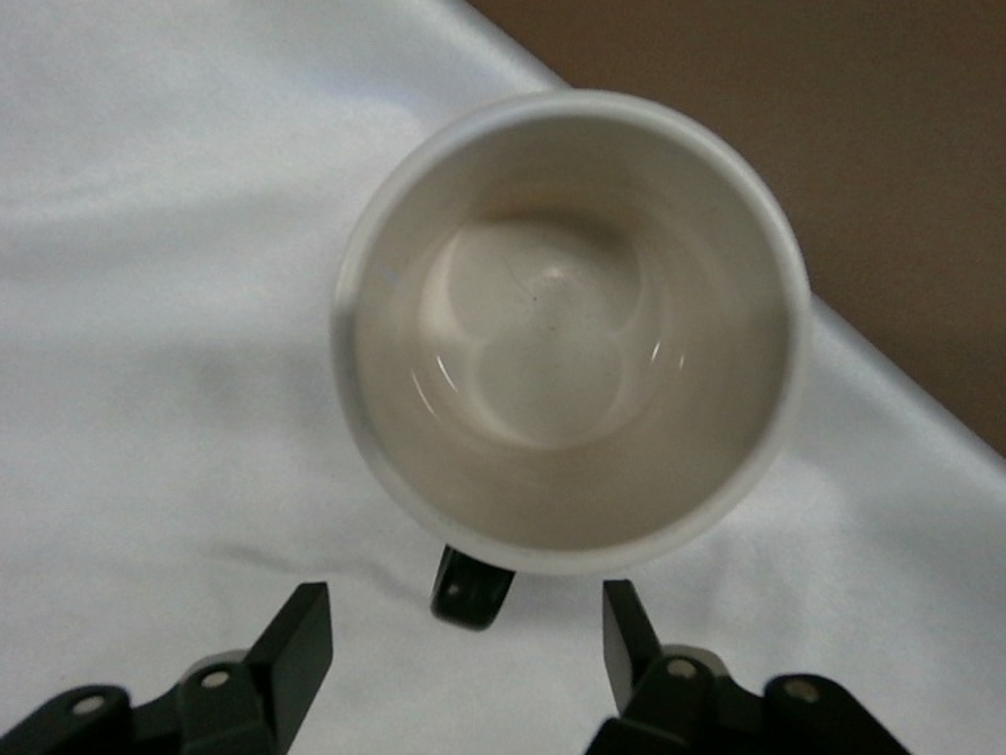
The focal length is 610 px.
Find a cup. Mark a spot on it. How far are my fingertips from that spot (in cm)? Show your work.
Where the fingertips would meet: at (466, 601), depth ≈ 16.4 cm
Cup: at (571, 302), depth ≈ 19.4 cm
Ahead = object depth − fingertip depth = 19.4 − 16.4 = 3.0 cm
Right of the fingertips ≈ 3.1 cm
Down from the fingertips ≈ -8.4 cm
Distance = √(ahead² + right² + down²) = √(3.0² + 3.1² + (-8.4)²) = 9.4 cm
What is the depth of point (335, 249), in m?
0.195
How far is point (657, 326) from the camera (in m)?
0.192
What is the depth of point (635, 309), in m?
0.193
